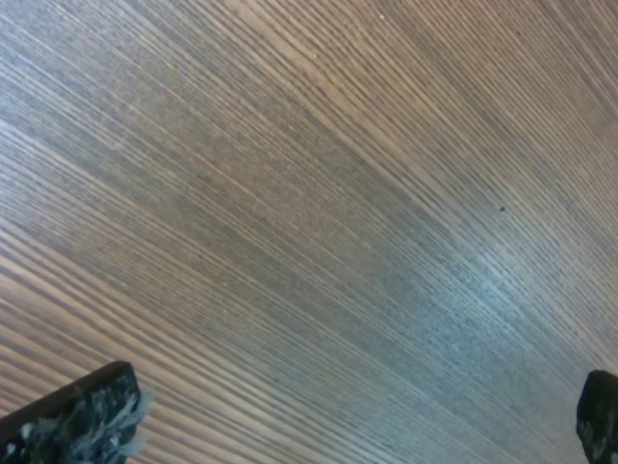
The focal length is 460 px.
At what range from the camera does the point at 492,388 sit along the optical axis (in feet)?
0.90

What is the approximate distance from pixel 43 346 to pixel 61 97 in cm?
11.8

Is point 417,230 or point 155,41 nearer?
point 155,41

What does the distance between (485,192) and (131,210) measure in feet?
0.55

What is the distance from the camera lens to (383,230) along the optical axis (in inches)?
8.99

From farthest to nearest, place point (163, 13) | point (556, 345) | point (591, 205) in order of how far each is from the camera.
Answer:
point (556, 345)
point (591, 205)
point (163, 13)

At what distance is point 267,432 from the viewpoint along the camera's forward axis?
26.6 cm

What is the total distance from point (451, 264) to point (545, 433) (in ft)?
0.51

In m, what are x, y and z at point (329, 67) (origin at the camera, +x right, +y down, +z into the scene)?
(0.009, -0.071, 0.198)

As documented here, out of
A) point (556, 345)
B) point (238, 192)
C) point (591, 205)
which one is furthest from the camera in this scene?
point (556, 345)

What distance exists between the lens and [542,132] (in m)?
0.22

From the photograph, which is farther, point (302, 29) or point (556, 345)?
point (556, 345)

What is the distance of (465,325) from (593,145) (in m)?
0.12

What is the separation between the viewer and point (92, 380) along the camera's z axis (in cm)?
8.7

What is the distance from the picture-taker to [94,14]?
18.4 centimetres

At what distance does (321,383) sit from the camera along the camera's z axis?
0.26 m

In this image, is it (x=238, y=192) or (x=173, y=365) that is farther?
(x=173, y=365)

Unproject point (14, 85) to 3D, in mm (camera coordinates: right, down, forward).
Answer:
(-113, -56, 191)

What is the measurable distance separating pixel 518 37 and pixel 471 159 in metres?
0.06

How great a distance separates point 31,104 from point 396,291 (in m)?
0.18

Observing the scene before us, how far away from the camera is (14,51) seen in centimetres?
18.6

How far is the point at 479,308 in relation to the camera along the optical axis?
252 mm

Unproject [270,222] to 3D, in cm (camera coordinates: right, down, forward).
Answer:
(-1.8, -0.5, 22.1)
